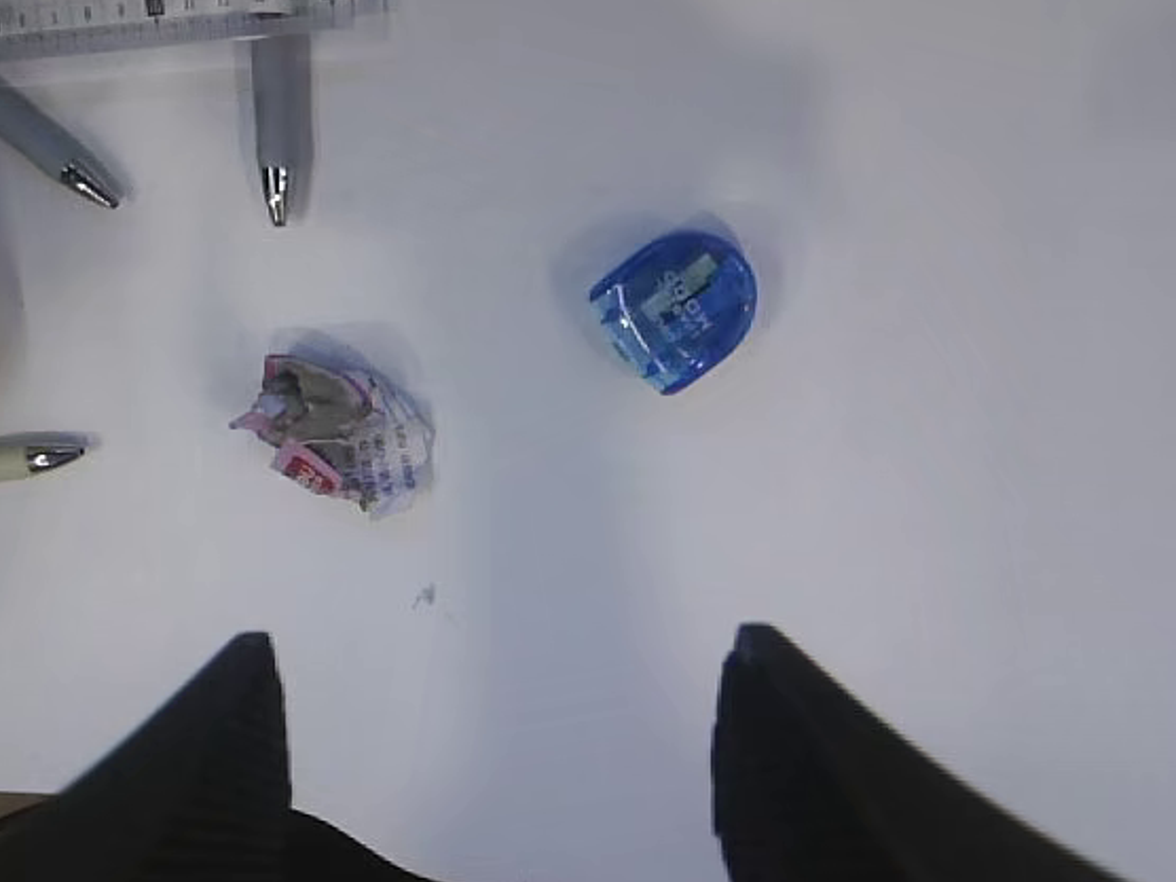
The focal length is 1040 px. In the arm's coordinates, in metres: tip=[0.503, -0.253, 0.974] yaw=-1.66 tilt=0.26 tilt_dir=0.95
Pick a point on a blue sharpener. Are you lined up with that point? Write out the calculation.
Blue sharpener: pixel (675, 309)
Going straight down, the gripper lands at: (618, 358)
Error right in the picture: about 0.014 m
Error up in the picture: about 0.014 m
Picture right, in the arm's axes = (cos(yaw), sin(yaw)) = (cos(-1.66), sin(-1.66)) = (-0.089, -0.996)
Picture up, in the arm's axes = (-sin(yaw), cos(yaw)) = (0.996, -0.089)
Move = error right * picture right + error up * picture up = 0.014 * (-0.089, -0.996) + 0.014 * (0.996, -0.089) = (0.013, -0.015) m
Goal = tip + move = (0.503, -0.253) + (0.013, -0.015) = (0.516, -0.268) m
Distance to move = sqrt(0.013^2 + (-0.015)^2) = 0.01985 m
Lined up (within 0.02 m)? 0.01985 < 0.02, so yes
